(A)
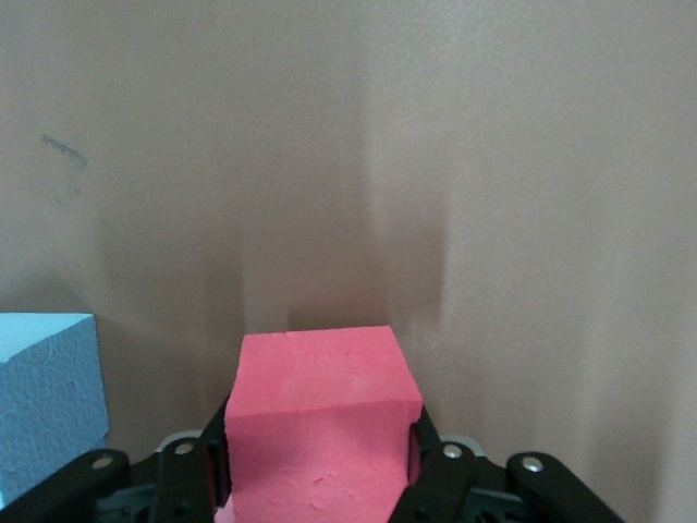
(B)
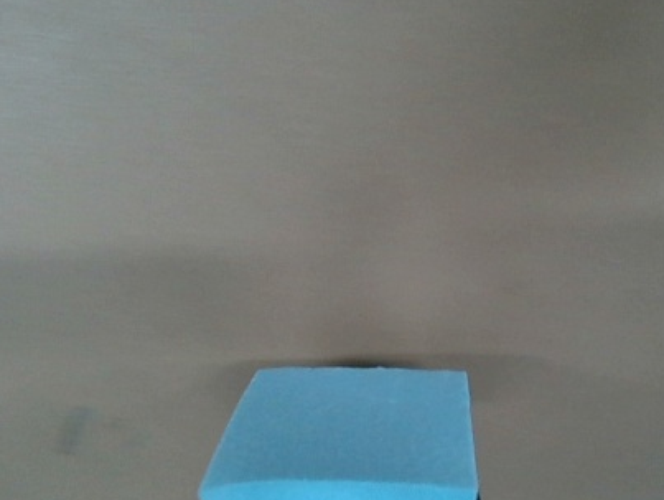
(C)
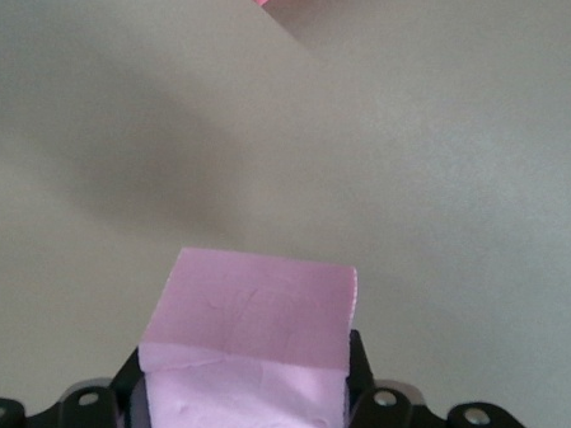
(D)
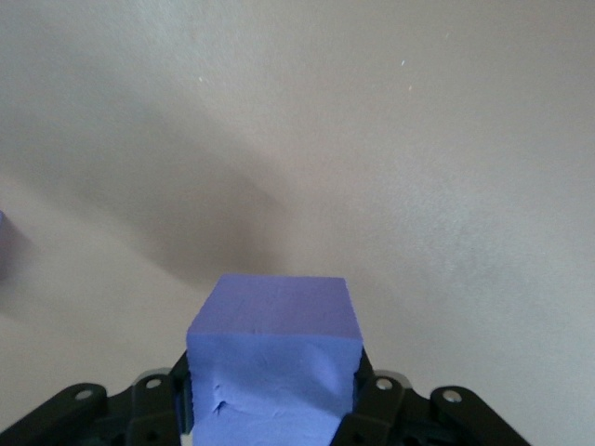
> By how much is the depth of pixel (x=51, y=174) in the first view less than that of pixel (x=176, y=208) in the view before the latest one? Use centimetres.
11.2 centimetres.
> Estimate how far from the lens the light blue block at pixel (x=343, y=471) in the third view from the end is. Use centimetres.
13.3 centimetres.
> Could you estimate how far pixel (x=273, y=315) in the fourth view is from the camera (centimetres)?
12.9 centimetres.
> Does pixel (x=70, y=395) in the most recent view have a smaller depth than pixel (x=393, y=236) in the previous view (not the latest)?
Yep.
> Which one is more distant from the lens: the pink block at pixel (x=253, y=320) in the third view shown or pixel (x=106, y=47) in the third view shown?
Pixel (x=106, y=47) in the third view shown.
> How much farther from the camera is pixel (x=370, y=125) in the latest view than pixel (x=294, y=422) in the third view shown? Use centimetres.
7.9 centimetres.
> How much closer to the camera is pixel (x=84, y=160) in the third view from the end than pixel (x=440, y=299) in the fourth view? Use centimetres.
4.9 centimetres.
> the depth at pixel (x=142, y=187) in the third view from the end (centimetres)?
20.5 centimetres.
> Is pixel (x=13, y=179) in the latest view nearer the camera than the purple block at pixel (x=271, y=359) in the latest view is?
Nope.
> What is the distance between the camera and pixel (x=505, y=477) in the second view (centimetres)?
21.1 centimetres.
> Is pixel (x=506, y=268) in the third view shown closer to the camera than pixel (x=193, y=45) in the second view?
Nope.
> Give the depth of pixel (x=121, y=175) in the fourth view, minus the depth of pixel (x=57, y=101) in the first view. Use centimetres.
5.6 centimetres.
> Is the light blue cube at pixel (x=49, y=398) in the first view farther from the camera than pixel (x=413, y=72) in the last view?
Nope.
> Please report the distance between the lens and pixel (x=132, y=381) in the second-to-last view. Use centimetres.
12.9 centimetres.
